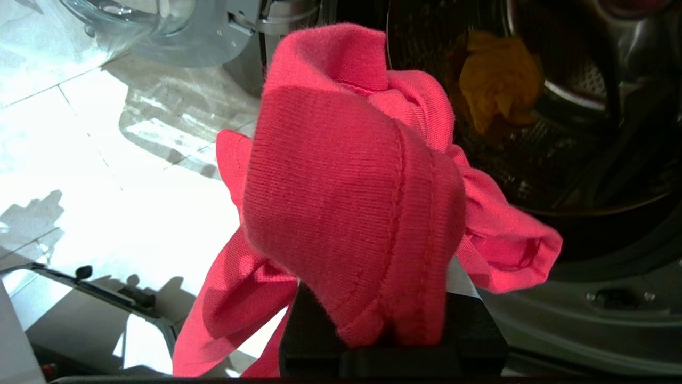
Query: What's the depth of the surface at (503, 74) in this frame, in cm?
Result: Approximately 70.7 centimetres
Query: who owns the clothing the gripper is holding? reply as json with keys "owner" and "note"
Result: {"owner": null, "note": "can't tell who owns it from the photo"}
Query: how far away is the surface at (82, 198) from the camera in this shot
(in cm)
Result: Approximately 80.6 centimetres
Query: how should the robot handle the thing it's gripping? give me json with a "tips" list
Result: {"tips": ["keep a firm grip on the bunched fabric", "don't let the loose ends snag on the door or hinge", "move slowly so it doesn't slip out"]}
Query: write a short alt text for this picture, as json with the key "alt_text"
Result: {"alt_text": "a gripper holding a bunched-up pinkish-red piece of clothing beside an open washing machine drum with a yellow-orange cloth inside"}
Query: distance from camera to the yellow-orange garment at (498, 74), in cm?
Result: Approximately 70.8 centimetres
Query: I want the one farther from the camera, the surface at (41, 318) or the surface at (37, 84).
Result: The surface at (37, 84)
